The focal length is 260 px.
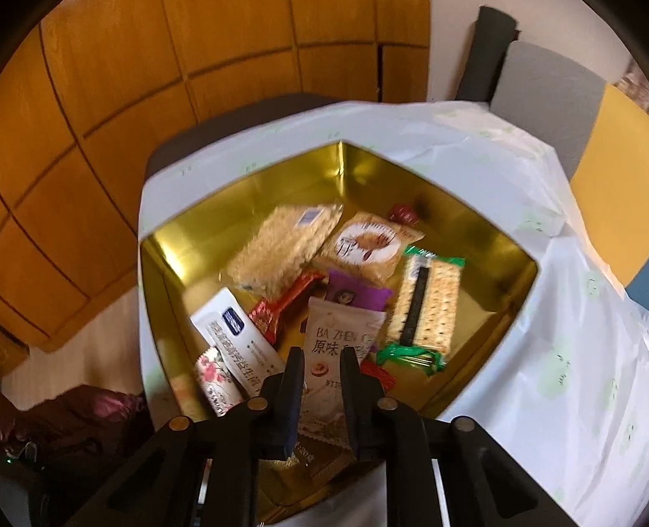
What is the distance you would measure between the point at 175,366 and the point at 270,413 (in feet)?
0.372

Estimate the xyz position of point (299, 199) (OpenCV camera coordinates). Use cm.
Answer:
(-3.1, -8.1, 31.8)

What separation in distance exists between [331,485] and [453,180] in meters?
0.386

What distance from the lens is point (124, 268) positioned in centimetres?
85.3

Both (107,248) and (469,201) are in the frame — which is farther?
(107,248)

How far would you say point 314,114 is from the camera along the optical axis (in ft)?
1.713

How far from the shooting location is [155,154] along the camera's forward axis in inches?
22.17

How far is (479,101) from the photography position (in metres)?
0.719

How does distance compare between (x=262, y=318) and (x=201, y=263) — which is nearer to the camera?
(x=262, y=318)

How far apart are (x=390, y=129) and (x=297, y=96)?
0.410m

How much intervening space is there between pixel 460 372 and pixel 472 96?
3.525 feet

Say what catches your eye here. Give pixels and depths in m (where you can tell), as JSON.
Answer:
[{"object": "beige packet", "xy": [335, 349]}, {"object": "white sachet", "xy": [240, 341], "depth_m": 0.181}, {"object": "puffed-rice bar", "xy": [281, 245], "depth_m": 0.211}, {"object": "gold tin", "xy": [498, 261], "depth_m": 0.210}, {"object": "cracker pack", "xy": [432, 303], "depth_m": 0.177}, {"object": "dark red jacket", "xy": [77, 420]}]

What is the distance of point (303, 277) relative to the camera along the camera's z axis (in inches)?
8.21

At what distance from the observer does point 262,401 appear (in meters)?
0.074

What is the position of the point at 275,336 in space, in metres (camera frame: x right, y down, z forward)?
(-0.036, 0.054, 0.182)

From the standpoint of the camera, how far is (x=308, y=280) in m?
0.209

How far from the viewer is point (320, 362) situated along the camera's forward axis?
14.4cm

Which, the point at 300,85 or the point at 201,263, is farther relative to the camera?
the point at 300,85
